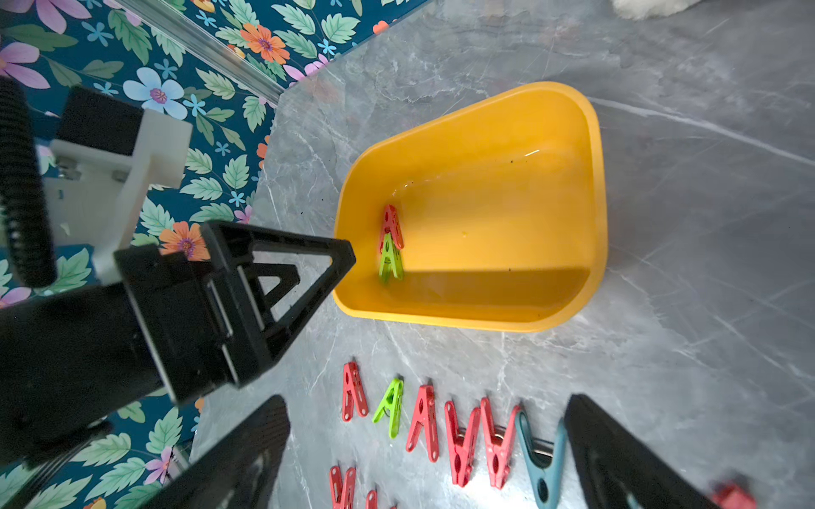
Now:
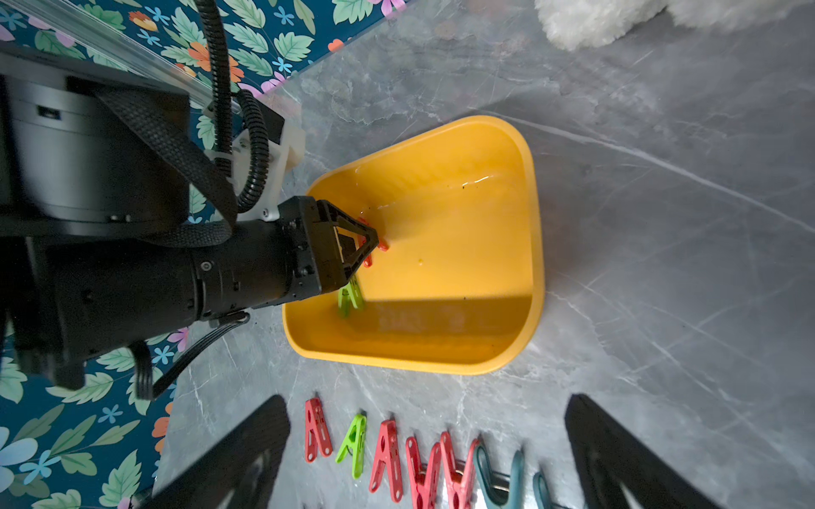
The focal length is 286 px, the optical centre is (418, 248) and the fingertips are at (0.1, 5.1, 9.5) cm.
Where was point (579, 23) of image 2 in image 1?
out of view
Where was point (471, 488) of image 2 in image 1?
[511, 452]
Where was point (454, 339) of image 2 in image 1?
[497, 308]
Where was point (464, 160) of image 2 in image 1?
[517, 132]
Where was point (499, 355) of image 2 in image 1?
[544, 320]
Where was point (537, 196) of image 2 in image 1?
[602, 163]
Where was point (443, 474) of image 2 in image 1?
[482, 437]
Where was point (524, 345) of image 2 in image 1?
[572, 314]
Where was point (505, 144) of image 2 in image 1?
[565, 112]
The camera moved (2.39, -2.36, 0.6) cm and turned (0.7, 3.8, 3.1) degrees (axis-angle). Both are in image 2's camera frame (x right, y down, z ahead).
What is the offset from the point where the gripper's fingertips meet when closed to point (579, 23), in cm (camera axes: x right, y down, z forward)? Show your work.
In image 1: out of view, so can't triangulate
Depth by eye ≈ 19.2 cm
Right of the camera ≈ 10.8 cm
Down from the camera ≈ -14.2 cm
Offset = (right, down, depth) - fingertips = (10.8, -14.2, 19.2) - (0.1, 5.1, 9.5) = (10.7, -19.3, 9.7) cm
Between the fingers? no
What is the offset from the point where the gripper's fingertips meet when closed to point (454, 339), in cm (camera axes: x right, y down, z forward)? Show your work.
In image 1: (497, 308)
Lens distortion: small, but non-square pixels can throw off triangulation
Depth by eye ≈ 24.2 cm
Right of the camera ≈ 3.1 cm
Down from the camera ≈ 7.2 cm
Offset = (right, down, depth) - fingertips = (3.1, 7.2, 24.2) - (0.1, 5.1, 9.5) = (3.0, 2.1, 14.7) cm
Between the fingers? no
